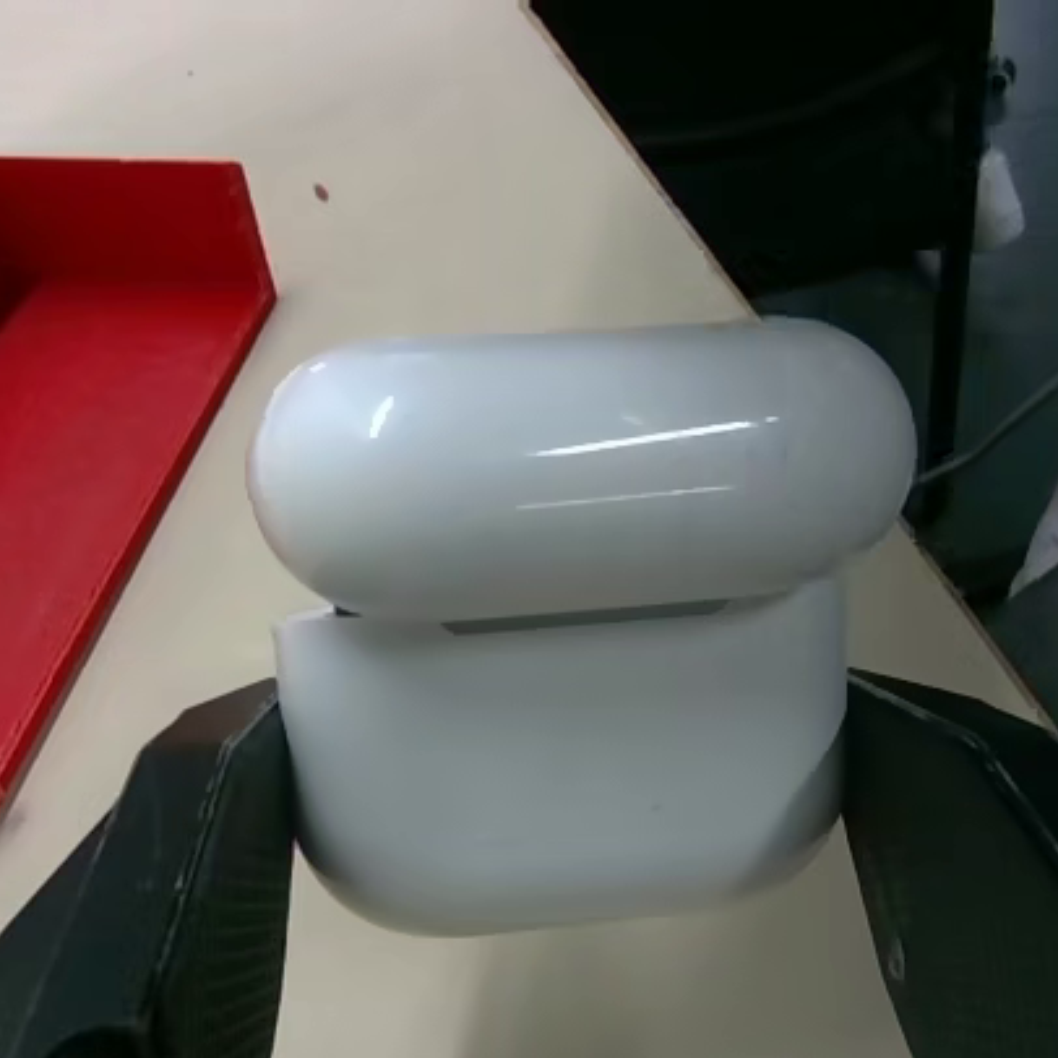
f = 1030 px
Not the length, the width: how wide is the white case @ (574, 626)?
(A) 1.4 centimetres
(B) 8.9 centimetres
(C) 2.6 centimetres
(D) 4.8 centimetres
D
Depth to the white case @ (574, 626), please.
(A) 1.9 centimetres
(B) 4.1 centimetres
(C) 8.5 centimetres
C
